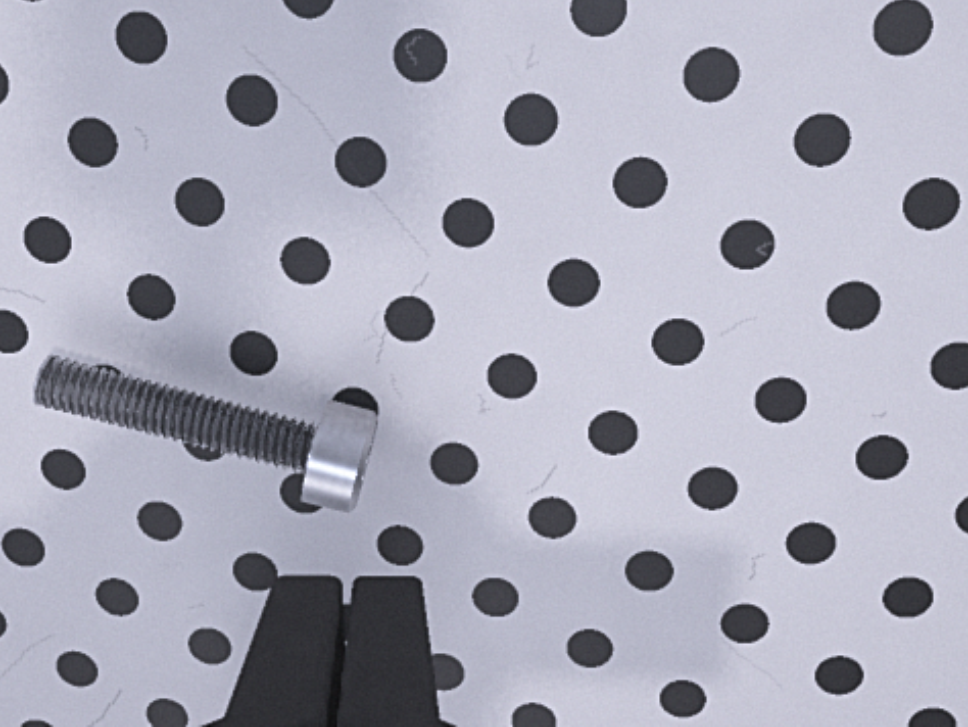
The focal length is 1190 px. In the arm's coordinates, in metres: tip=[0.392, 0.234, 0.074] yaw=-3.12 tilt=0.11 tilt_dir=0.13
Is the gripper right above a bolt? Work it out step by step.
Bolt: pixel (221, 425)
Where the gripper would land: (404, 437)
Error right in the picture ≈ -0.025 m
Error up in the picture ≈ 0.006 m
Picture right, in the arm's axes = (cos(yaw), sin(yaw)) = (cos(-3.12), sin(-3.12)) = (-1.000, -0.022)
Picture up, in the arm's axes = (-sin(yaw), cos(yaw)) = (0.022, -1.000)
Move = error right × picture right + error up × picture up = -0.025 × (-1.000, -0.022) + 0.006 × (0.022, -1.000) = (0.025, -0.005) m
Target = tip + move = (0.392, 0.234) + (0.025, -0.005) = (0.417, 0.229) m
Length of the move = √(0.025² + (-0.005)²) = 0.025 m
Lined up (within 0.02 m)? 0.025 ≥ 0.02, so no
